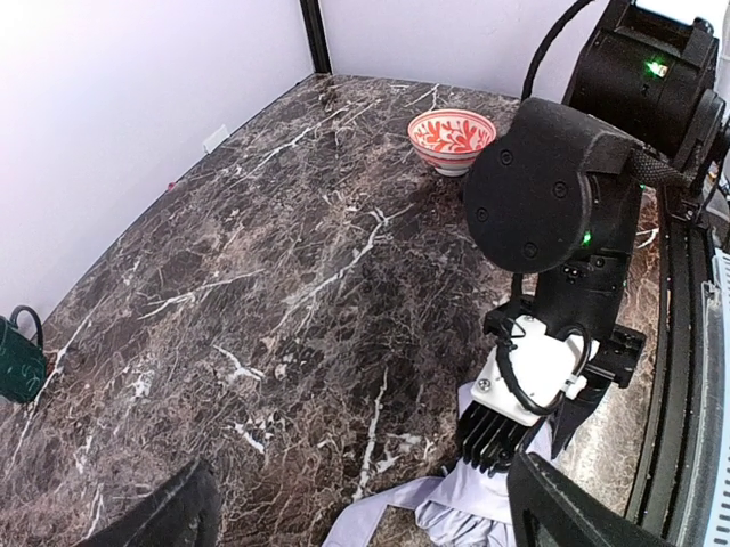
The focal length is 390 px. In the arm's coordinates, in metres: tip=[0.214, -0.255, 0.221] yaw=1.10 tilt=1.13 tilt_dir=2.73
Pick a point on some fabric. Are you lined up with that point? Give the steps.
Fabric: pixel (479, 507)
Where the gripper would land, going straight down: (397, 528)
Offset right in the picture: about 0.054 m
Offset up in the picture: about 0.005 m
Picture right, in the arm's axes = (cos(yaw), sin(yaw)) = (cos(1.10), sin(1.10)) = (0.454, 0.891)
Picture up, in the arm's axes = (-sin(yaw), cos(yaw)) = (-0.891, 0.454)
Move = offset right * picture right + offset up * picture up = 0.054 * (0.454, 0.891) + 0.005 * (-0.891, 0.454) = (0.020, 0.050) m
New position = tip + move = (0.214, -0.255) + (0.020, 0.050) = (0.234, -0.205) m
Distance to move = sqrt(0.020^2 + 0.050^2) = 0.054 m
Lined up (within 0.02 m)? 0.054 >= 0.02, so no
